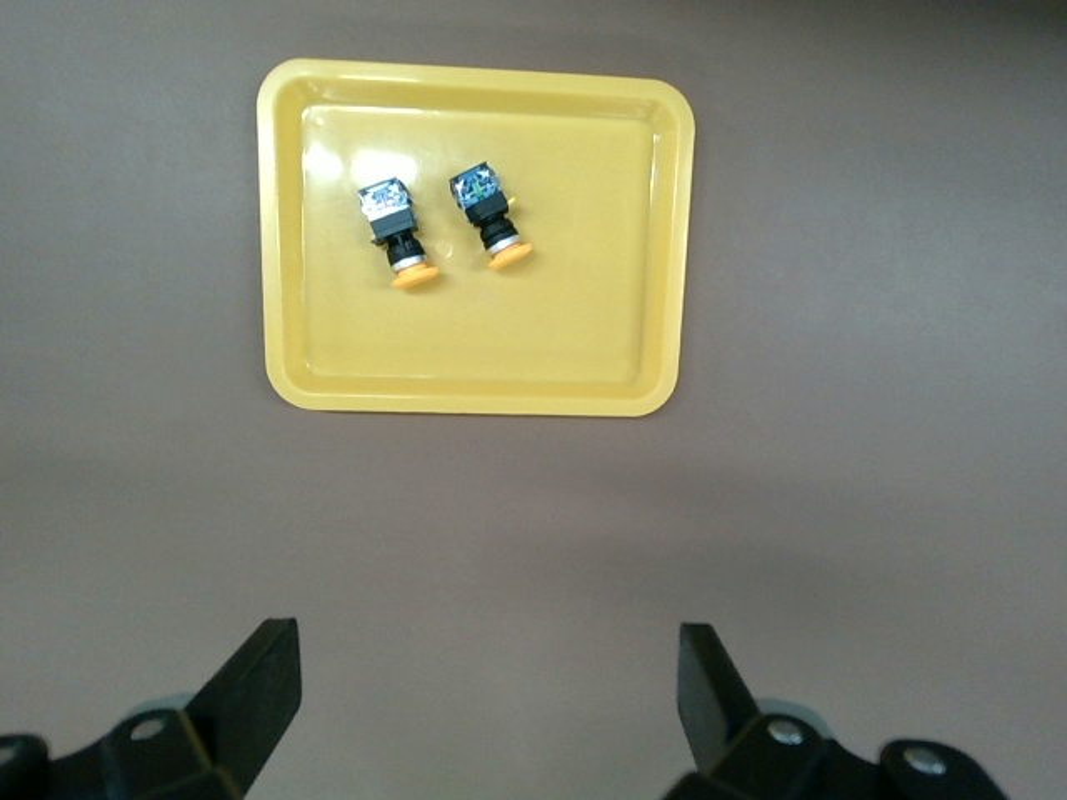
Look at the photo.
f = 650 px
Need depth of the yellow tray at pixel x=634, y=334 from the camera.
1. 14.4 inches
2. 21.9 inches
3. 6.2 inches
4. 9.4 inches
2
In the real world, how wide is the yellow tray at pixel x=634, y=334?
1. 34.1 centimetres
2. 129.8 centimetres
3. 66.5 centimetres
1
